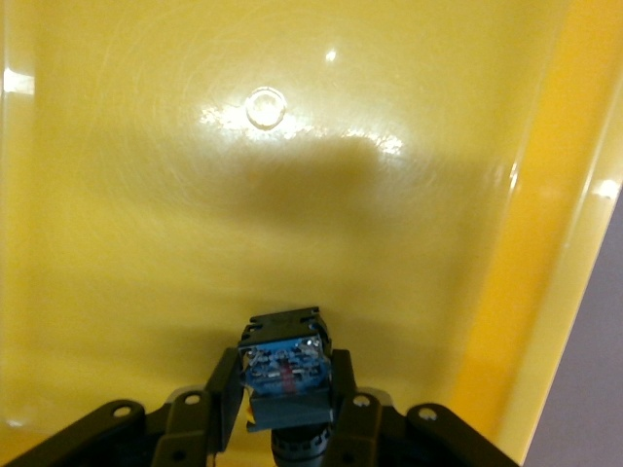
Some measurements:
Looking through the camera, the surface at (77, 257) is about 0.17 m away.
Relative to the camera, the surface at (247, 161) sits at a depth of 0.16 m.
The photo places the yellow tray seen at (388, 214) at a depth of 0.16 m.
